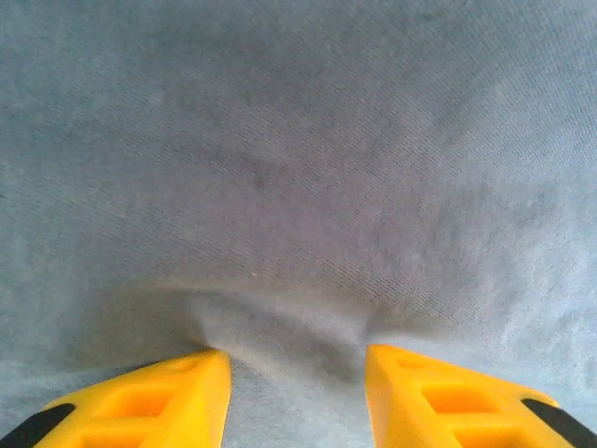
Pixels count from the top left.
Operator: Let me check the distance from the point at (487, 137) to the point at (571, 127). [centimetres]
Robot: It comes to 2.7 centimetres.
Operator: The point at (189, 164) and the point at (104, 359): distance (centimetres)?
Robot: My estimate is 4.9 centimetres.
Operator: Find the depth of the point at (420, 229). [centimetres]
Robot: About 9.5 centimetres from the camera.
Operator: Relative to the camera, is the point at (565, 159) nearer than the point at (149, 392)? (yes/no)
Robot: No.
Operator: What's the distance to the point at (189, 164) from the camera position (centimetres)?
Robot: I'd say 7.2 centimetres.
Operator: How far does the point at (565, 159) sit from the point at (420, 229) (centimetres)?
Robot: Best guess: 4.7 centimetres.
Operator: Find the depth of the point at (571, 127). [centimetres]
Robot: It's 9.7 centimetres away.
